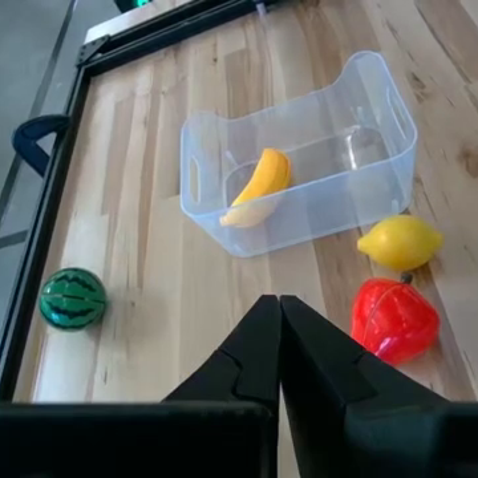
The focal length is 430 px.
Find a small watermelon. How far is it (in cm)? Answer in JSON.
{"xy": [73, 298], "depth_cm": 40.1}
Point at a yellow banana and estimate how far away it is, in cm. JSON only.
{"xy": [271, 177], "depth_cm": 41.0}
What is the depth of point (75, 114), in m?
0.658
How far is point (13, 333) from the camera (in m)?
0.449
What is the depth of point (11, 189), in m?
2.386
